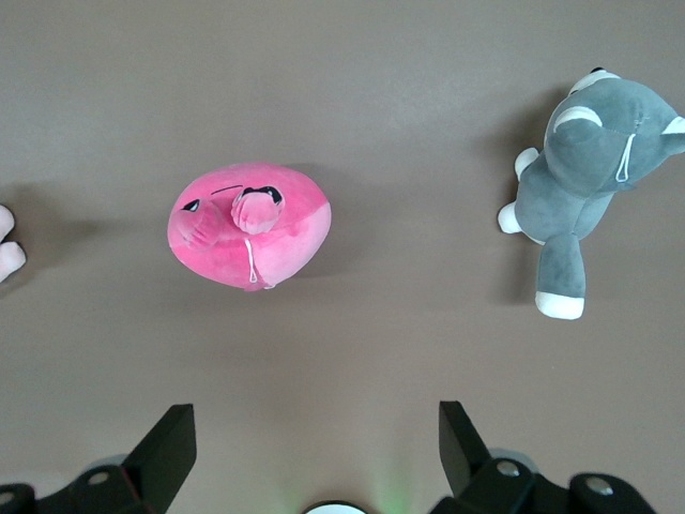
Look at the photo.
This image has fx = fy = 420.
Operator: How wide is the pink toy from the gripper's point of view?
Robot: The real width of the pink toy is roughly 16.1 centimetres.
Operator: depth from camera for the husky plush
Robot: The husky plush has a depth from the camera of 42.1 centimetres.
